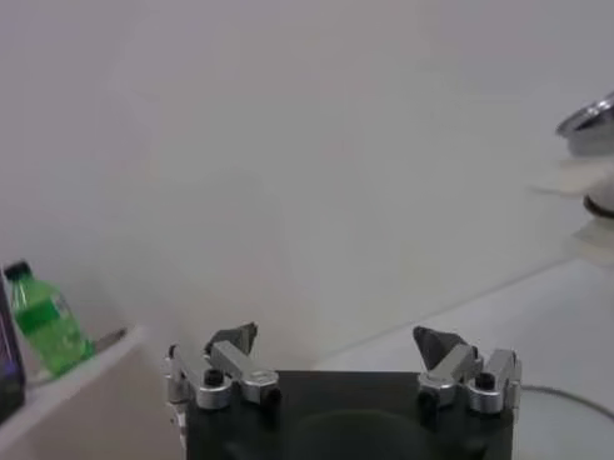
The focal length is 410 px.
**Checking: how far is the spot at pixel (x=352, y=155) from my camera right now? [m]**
0.640 m

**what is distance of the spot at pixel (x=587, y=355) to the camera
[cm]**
40.5 cm

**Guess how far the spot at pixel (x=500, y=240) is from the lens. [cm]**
61.6 cm

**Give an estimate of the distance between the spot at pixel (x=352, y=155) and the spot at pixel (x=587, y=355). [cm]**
40.2 cm

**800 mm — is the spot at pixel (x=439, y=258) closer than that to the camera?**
yep

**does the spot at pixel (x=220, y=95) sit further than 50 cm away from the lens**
yep

